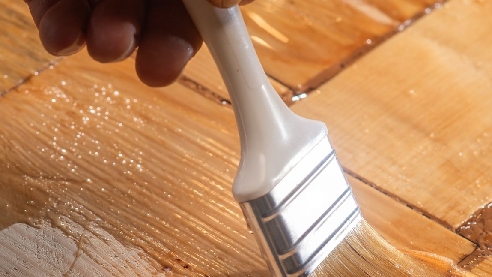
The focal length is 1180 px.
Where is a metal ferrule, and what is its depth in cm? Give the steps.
Pixel: (303, 216)
Edge pixels: (272, 273), (334, 152)
Span in pixels = √((334 - 272)² + (273 - 152)²) = 136 px
True span ≈ 5.5 cm
Distance from the camera = focal length × true span / span in pixels = 1180 × 5.5 / 136 = 47.7 cm
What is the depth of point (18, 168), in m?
0.55
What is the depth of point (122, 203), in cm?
53.4
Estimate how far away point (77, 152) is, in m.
0.55
